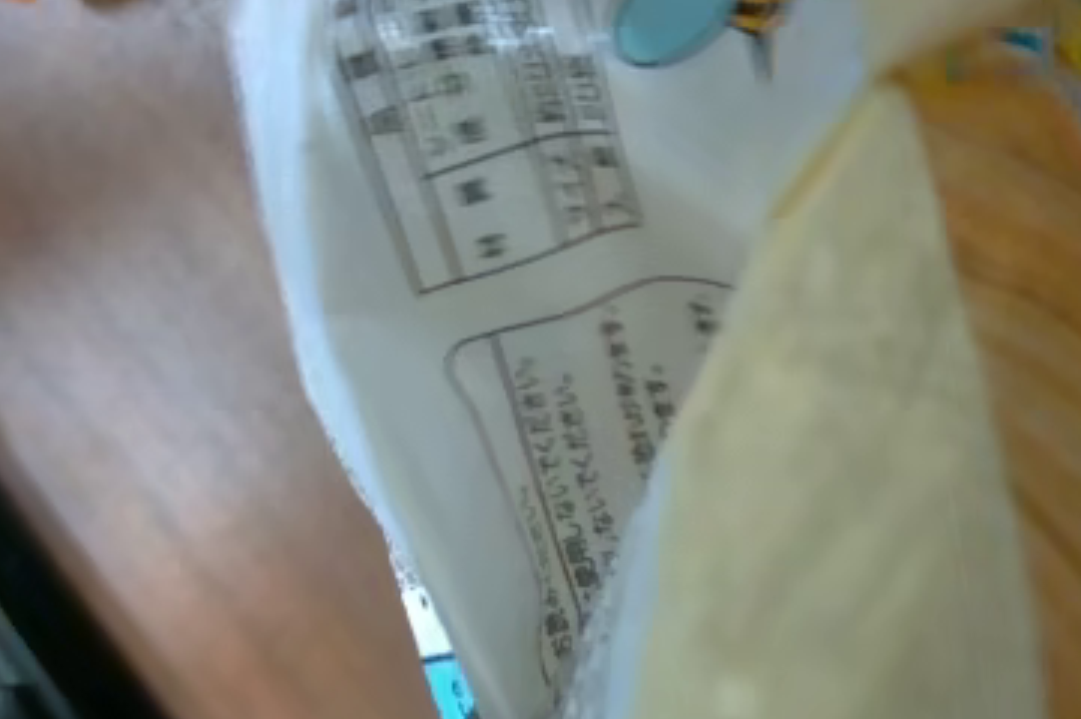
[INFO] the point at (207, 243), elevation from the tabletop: 0 mm
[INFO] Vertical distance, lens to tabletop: 152 mm
